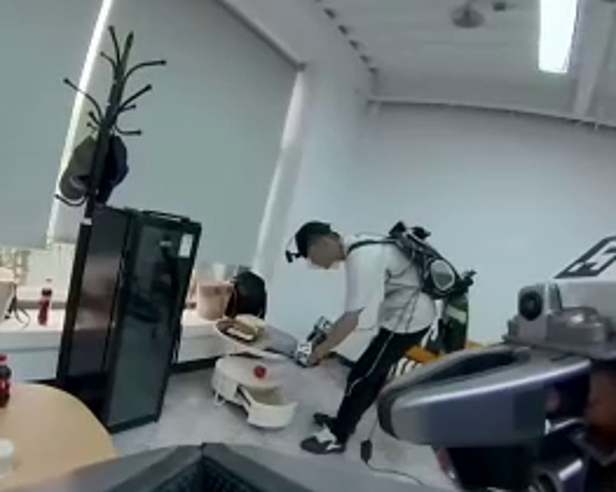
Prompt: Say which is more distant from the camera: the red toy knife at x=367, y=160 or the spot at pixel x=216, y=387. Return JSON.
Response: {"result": null}

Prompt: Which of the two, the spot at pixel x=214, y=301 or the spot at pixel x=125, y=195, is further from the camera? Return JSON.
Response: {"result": "spot at pixel x=214, y=301"}

